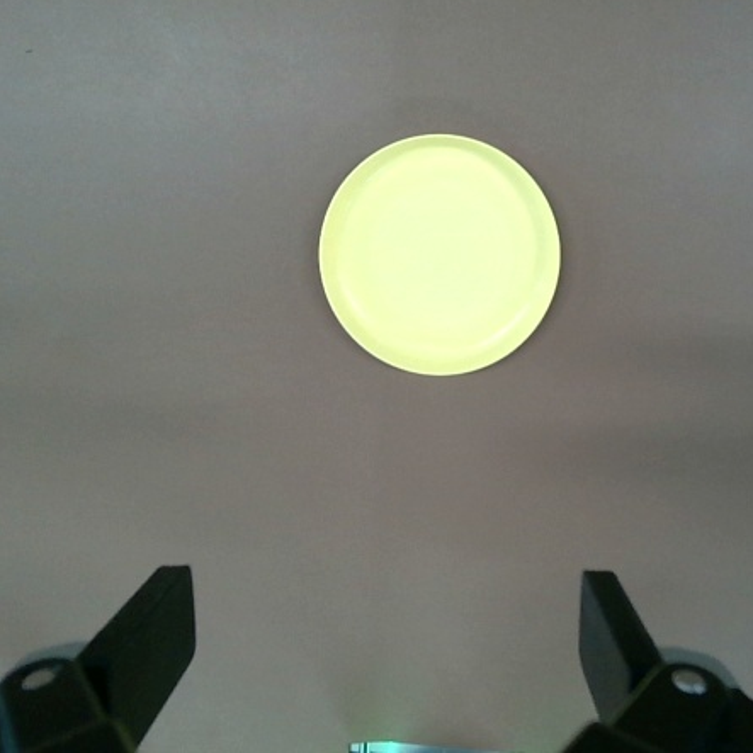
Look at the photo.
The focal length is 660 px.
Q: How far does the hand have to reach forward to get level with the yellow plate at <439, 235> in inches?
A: 14.5 inches
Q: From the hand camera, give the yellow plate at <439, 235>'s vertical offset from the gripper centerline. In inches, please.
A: 4.2 inches up
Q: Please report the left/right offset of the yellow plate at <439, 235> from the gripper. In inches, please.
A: 0.6 inches to the right
